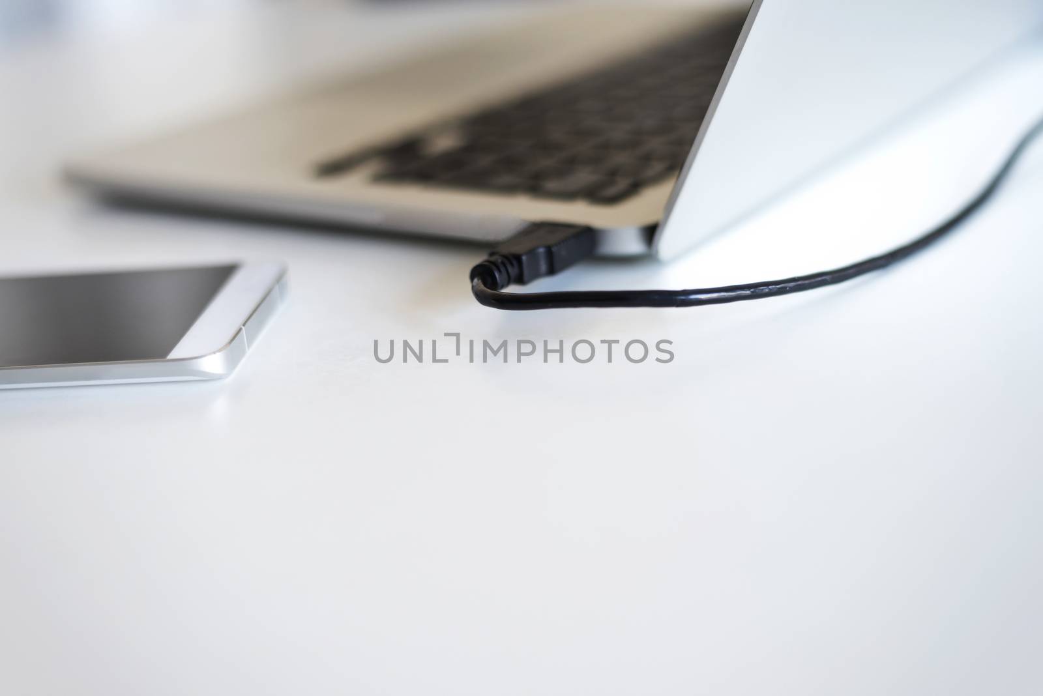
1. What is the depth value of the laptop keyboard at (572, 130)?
Depth: 60.4 cm.
